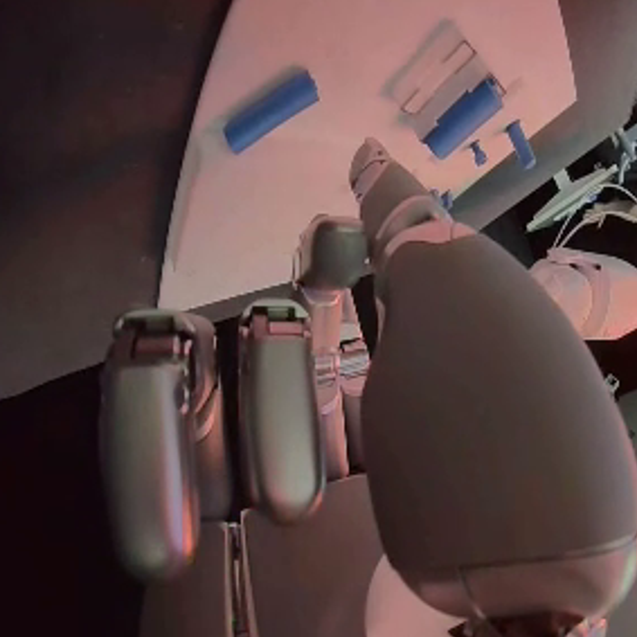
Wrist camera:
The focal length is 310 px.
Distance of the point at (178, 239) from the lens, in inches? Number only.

8.4

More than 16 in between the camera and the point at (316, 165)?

No

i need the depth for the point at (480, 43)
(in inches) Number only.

5.6

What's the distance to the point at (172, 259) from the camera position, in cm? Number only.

23.3

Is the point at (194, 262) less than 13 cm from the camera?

No

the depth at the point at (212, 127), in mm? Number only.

141

